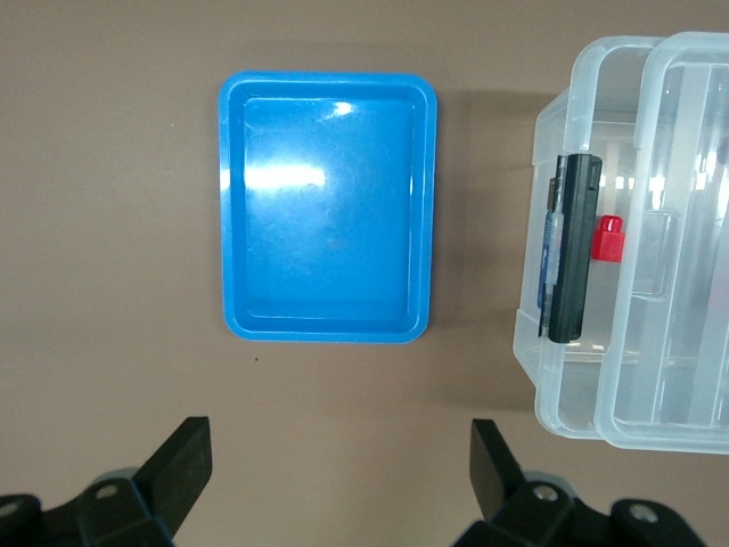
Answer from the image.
### How far do I need to slide sideways to line up with the blue tray at x=328, y=206? I need it in cm.
left: 4.2 cm

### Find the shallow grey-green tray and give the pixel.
I can't answer that: there isn't a shallow grey-green tray in the photo.

